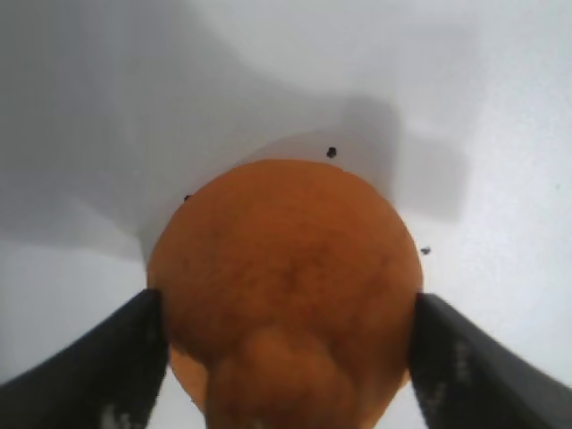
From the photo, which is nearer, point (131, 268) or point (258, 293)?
point (258, 293)

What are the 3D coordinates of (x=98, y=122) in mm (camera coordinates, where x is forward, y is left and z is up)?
(146, 60, 26)

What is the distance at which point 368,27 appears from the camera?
5.19 inches

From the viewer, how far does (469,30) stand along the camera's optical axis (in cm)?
13.1

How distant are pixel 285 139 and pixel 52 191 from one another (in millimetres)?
81

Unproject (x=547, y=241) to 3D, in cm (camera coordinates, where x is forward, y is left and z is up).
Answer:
(15.0, -8.4, -1.2)

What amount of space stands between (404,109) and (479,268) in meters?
0.060

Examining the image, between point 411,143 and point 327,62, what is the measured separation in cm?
3.6

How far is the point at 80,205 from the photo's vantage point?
0.156 m

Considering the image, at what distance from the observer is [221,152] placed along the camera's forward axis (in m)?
0.145

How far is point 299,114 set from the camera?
0.461 feet

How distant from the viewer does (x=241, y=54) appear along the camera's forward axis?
0.445 feet

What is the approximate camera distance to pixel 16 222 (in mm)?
160

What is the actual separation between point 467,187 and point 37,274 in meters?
0.151

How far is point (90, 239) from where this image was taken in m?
0.160

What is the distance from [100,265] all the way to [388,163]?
0.105m

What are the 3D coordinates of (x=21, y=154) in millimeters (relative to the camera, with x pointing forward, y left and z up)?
(152, 87, 17)

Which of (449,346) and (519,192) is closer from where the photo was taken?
(449,346)

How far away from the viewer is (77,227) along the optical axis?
6.26 inches

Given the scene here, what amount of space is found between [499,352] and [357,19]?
9.4 cm

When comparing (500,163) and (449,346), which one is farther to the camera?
(500,163)
